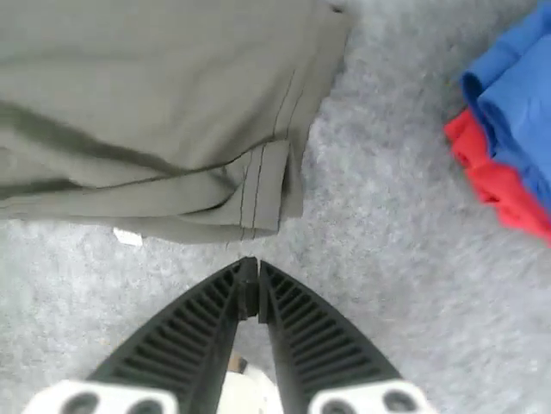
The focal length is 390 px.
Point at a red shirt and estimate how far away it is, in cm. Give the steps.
Pixel: (499, 185)
Edges: (450, 122), (536, 236)
Span in the image = √((536 − 450)² + (236 − 122)²) = 143 px
True span ≈ 7.7 cm
Depth = focal length × true span ÷ span in the image = 390 × 7.7 ÷ 143 = 21.0 cm
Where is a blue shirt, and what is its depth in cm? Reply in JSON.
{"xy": [516, 82], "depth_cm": 15.5}
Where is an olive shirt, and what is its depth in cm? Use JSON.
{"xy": [147, 103], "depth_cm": 20.0}
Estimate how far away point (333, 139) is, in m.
0.204
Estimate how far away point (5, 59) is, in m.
0.193
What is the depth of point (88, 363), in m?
0.245
